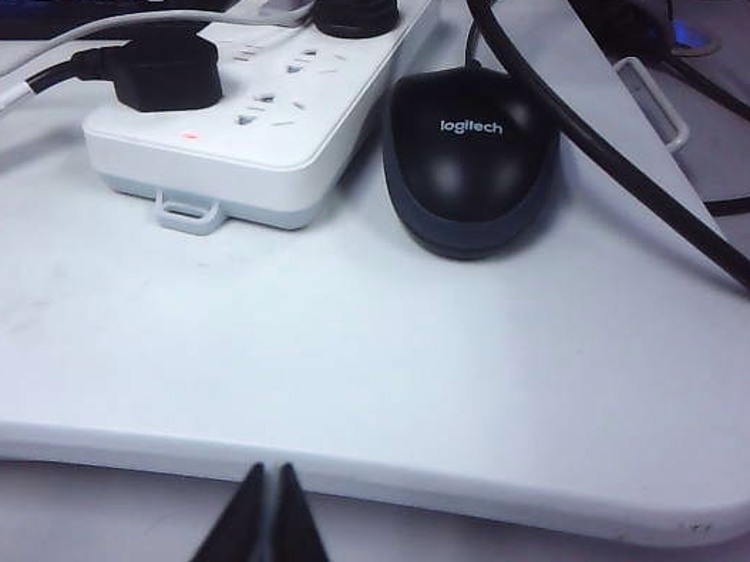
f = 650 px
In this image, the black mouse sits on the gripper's right.
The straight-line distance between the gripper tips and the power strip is 6 inches.
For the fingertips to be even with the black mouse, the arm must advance 5 inches.
